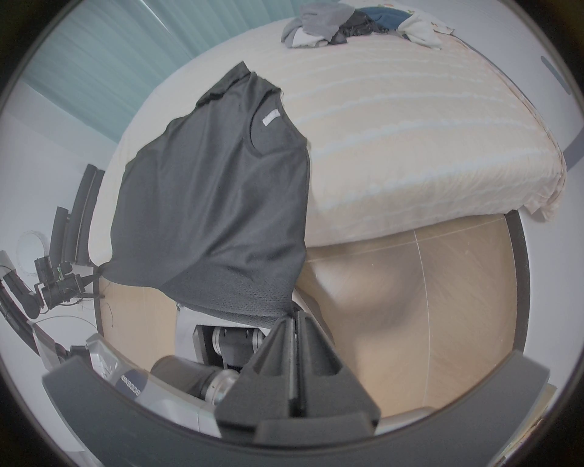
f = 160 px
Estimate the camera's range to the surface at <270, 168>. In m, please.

0.202 meters.

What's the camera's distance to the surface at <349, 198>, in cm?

19.6 centimeters.

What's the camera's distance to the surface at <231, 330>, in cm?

It's 40.7 centimeters away.

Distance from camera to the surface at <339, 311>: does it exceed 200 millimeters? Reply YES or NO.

YES

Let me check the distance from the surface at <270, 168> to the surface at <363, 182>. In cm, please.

About 12.3 centimeters.

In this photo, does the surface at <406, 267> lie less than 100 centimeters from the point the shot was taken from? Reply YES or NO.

YES

